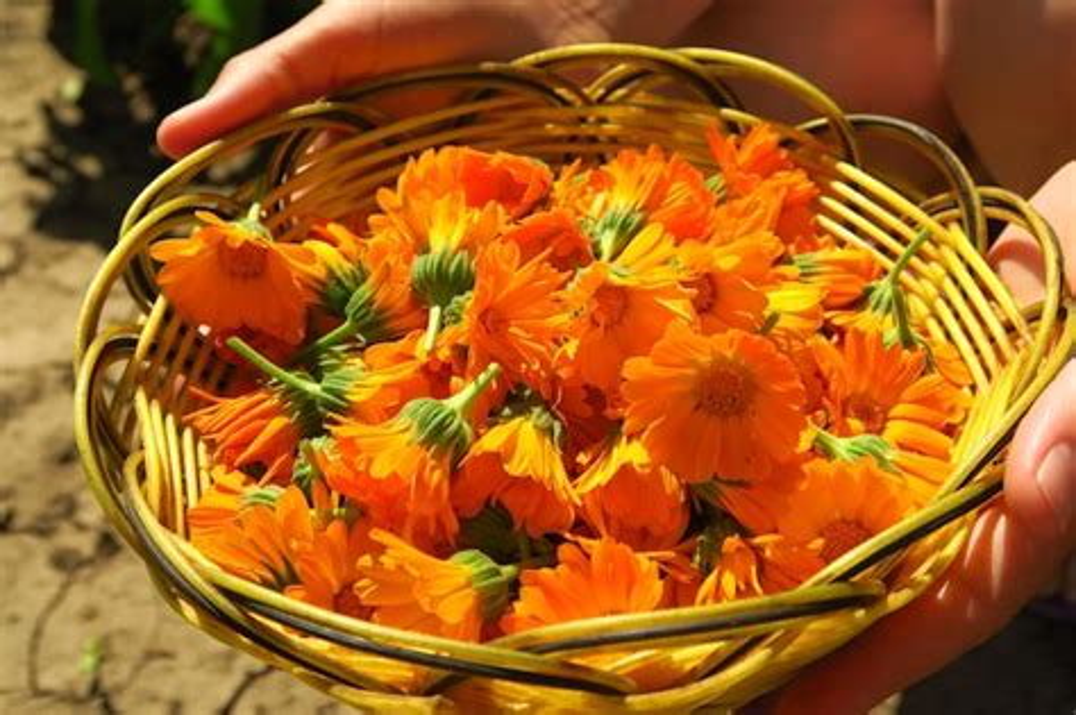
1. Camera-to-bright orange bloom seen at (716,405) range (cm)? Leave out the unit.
59.1
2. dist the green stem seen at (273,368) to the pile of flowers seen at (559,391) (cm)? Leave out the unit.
7.9
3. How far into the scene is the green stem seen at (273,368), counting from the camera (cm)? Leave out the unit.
62.8
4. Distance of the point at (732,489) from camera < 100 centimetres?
Yes
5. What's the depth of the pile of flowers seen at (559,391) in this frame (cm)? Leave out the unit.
62.6
